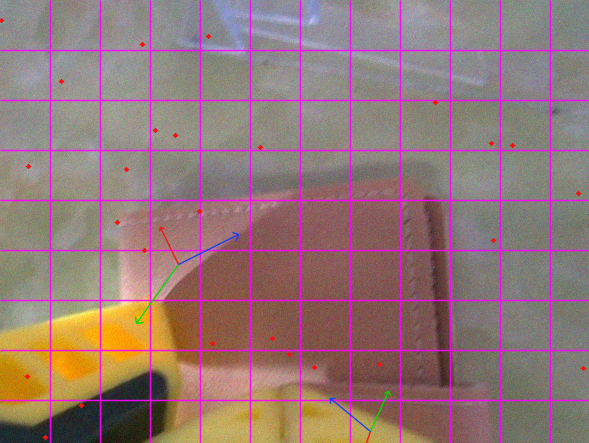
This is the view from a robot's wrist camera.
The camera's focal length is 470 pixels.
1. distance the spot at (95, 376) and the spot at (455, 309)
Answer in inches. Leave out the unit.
2.9
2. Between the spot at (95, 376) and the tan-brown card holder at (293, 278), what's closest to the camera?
spot at (95, 376)
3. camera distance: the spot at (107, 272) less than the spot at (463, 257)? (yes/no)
No.
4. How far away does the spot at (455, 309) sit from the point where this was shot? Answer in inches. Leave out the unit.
4.1
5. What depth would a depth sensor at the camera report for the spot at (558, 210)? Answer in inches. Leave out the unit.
3.9
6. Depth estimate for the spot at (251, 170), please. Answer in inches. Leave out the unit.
4.7
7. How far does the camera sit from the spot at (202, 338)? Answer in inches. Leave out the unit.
4.3
